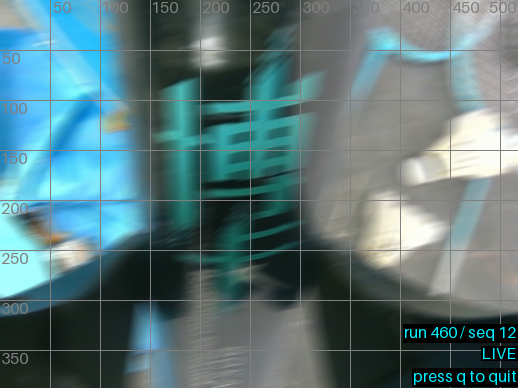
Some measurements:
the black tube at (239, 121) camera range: 7.5cm
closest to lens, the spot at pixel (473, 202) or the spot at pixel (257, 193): the spot at pixel (257, 193)
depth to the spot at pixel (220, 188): 8.4cm
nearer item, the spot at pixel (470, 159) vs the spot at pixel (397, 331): the spot at pixel (397, 331)
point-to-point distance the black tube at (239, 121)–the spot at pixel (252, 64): 1.2cm
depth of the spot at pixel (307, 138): 8.4cm
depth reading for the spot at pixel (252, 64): 6.9cm
